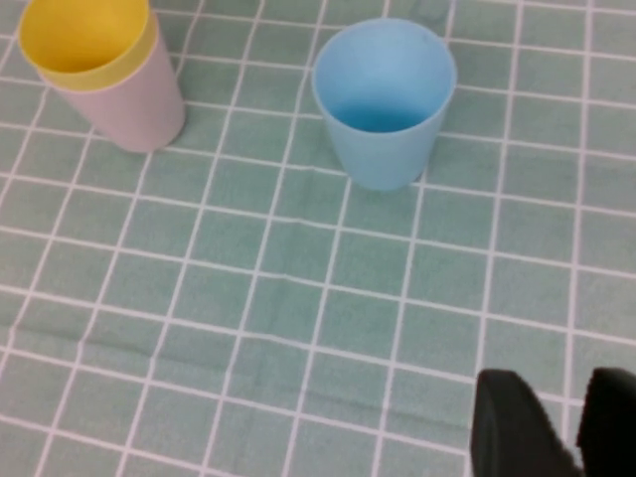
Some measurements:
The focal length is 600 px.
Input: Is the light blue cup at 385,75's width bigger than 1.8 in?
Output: yep
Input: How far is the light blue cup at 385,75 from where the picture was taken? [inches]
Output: The light blue cup at 385,75 has a depth from the camera of 14.7 in.
